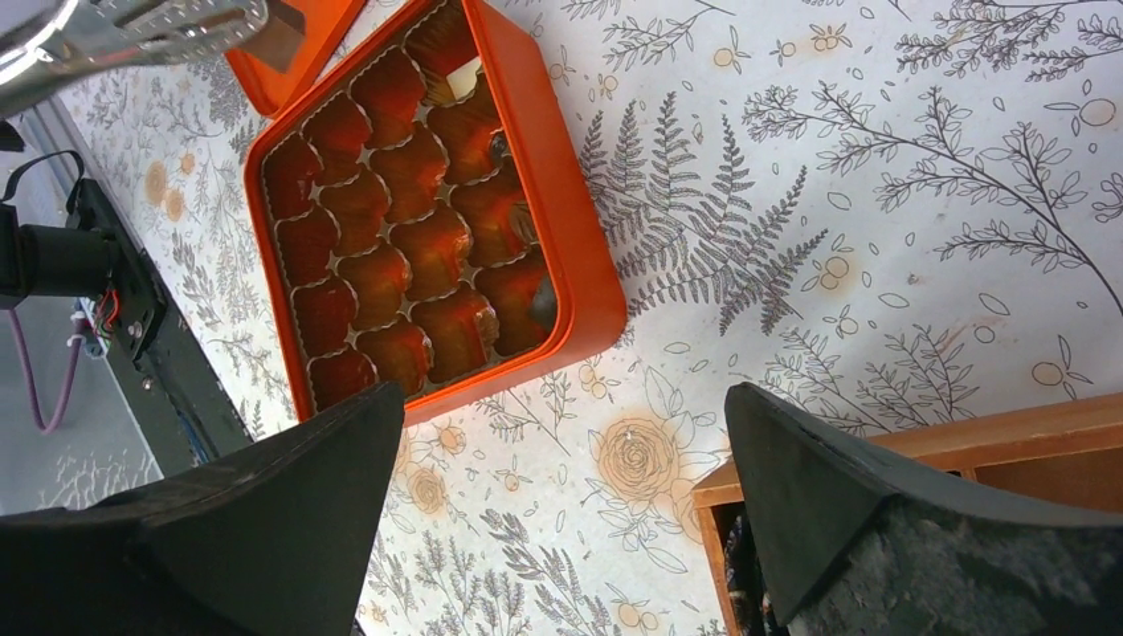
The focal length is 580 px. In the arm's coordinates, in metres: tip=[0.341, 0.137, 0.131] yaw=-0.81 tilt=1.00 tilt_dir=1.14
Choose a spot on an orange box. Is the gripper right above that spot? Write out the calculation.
Orange box: pixel (403, 153)
Spot straight below the gripper: (708, 369)
Gap right in the picture: about -0.148 m
Gap up in the picture: about 0.112 m
Picture right, in the arm's axes = (cos(yaw), sin(yaw)) = (cos(-0.81), sin(-0.81)) = (0.689, -0.724)
Picture up, in the arm's axes = (-sin(yaw), cos(yaw)) = (0.724, 0.689)
Move = gap right * picture right + gap up * picture up = -0.148 * (0.689, -0.724) + 0.112 * (0.724, 0.689) = (-0.021, 0.184) m
Goal = tip + move = (0.341, 0.137) + (-0.021, 0.184) = (0.320, 0.321) m
Distance to move = sqrt((-0.021)^2 + 0.184^2) = 0.185 m
Lined up (within 0.02 m)? 0.185 >= 0.02, so no
